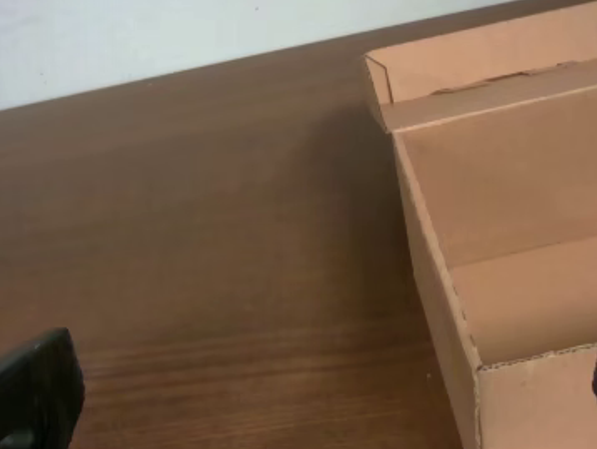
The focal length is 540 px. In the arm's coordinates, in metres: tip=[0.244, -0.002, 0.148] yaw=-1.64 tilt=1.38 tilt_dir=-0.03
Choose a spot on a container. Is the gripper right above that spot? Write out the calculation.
Container: at (572, 169)
Spot straight below the gripper: below the picture
Offset right in the picture ≈ 0.101 m
Offset up in the picture ≈ 0.170 m
Picture right, in the arm's axes = (cos(yaw), sin(yaw)) = (cos(-1.64), sin(-1.64)) = (-0.069, -0.998)
Picture up, in the arm's axes = (-sin(yaw), cos(yaw)) = (0.998, -0.069)
Move = offset right * picture right + offset up * picture up = 0.101 * (-0.069, -0.998) + 0.170 * (0.998, -0.069) = (0.163, -0.113) m
Target = tip + move = (0.244, -0.002) + (0.163, -0.113) = (0.407, -0.115) m
Length of the move = sqrt(0.163^2 + (-0.113)^2) = 0.198 m
Lined up (within 0.02 m)? 0.198 >= 0.02, so no
